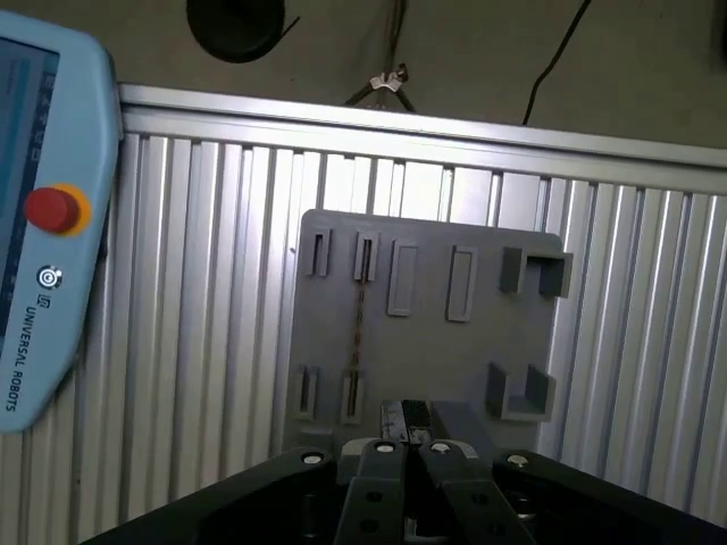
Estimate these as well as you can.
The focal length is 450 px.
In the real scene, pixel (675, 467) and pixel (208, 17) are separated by 122.9 cm, point to point.
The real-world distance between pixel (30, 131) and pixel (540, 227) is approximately 38.5 cm.
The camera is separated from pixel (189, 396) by 36.2 cm.
